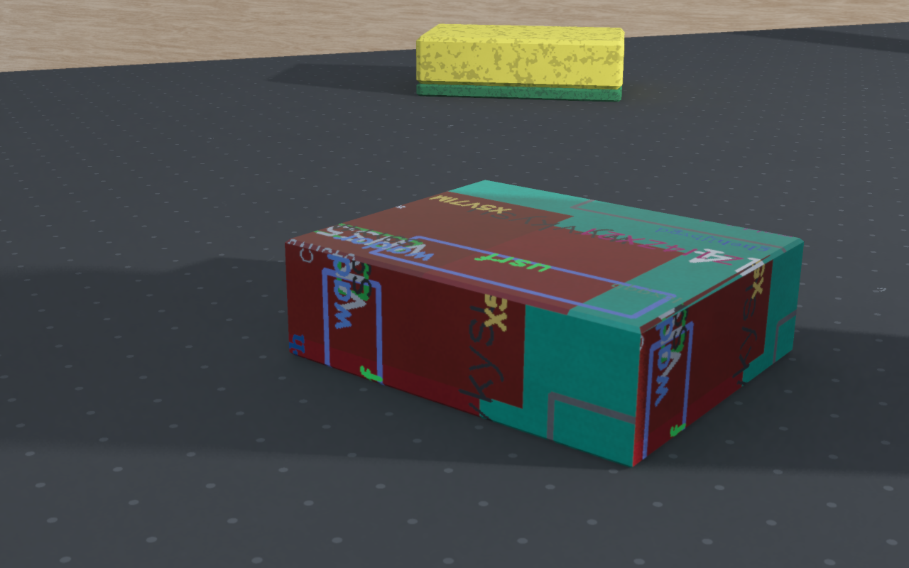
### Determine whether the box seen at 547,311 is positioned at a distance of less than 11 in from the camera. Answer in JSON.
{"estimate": true}

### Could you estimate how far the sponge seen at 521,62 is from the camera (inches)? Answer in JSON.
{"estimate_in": 22.0}

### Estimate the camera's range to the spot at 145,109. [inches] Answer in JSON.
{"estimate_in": 20.9}

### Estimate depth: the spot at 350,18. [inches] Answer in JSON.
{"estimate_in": 153.0}

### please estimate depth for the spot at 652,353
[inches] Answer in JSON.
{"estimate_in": 7.7}

